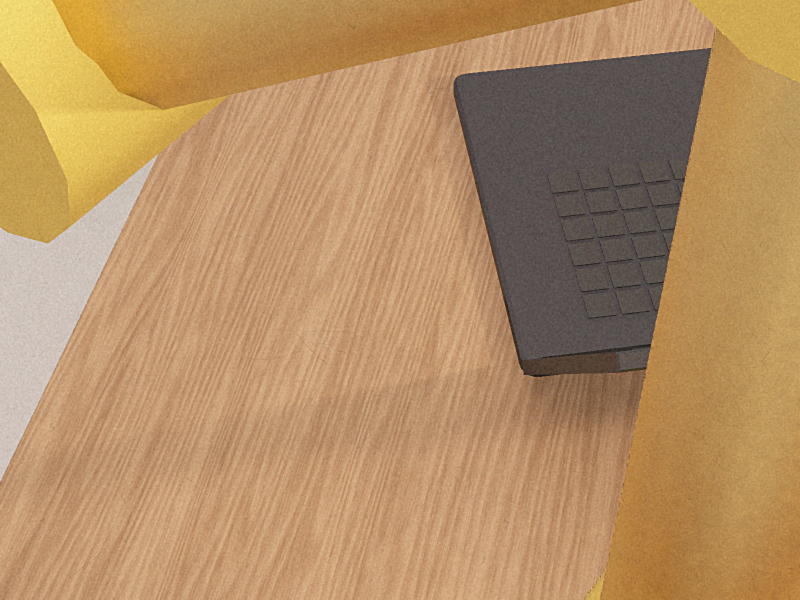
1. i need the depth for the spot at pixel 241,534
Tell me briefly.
26.5 in.
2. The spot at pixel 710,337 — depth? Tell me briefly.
It's about 11.3 in away.
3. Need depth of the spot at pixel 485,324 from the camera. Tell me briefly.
Maybe 29.7 in.
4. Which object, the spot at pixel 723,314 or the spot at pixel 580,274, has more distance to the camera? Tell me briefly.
the spot at pixel 580,274
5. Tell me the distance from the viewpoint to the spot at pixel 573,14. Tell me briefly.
10.2 in from the camera.
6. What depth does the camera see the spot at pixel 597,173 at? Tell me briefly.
31.8 in from the camera.
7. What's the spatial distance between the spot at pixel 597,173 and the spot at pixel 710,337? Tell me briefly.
Best guess: 20.9 in.
